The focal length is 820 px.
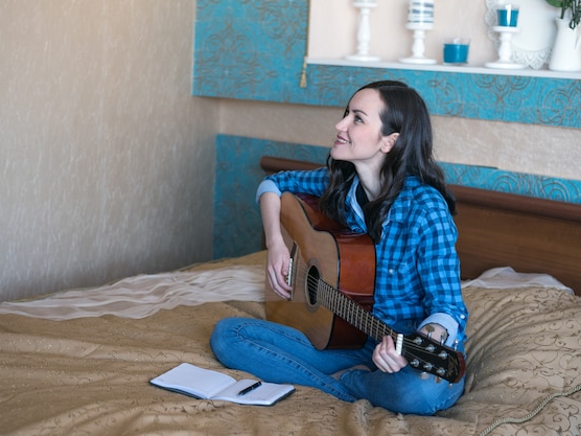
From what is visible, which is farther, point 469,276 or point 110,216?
point 110,216

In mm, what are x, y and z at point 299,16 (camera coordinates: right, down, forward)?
(33, -746, 3047)

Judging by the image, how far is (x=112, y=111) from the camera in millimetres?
3018

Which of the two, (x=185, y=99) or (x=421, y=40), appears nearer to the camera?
(x=421, y=40)

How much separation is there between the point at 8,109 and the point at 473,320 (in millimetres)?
1571

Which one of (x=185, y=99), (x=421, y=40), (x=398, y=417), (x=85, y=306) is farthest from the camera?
(x=185, y=99)

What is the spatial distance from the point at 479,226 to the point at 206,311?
908 mm

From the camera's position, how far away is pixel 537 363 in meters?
1.89

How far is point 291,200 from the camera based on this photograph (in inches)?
90.5

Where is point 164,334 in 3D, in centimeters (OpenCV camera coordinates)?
(-33, 30, 216)

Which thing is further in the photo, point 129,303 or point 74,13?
point 74,13

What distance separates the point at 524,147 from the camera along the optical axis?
2584mm

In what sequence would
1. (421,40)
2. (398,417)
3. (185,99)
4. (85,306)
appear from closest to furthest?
1. (398,417)
2. (85,306)
3. (421,40)
4. (185,99)

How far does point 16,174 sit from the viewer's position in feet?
8.77

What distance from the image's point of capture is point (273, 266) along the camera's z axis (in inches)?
88.3

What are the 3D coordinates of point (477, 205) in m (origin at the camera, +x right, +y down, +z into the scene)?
(0.59, -0.04, 2.60)

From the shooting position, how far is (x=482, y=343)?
2.06m

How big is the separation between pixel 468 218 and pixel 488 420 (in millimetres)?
1061

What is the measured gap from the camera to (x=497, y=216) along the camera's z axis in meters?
2.57

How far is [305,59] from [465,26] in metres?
0.60

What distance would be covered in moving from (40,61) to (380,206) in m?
1.37

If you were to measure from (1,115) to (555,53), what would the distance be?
67.5 inches

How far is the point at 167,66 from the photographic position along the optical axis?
3.24m
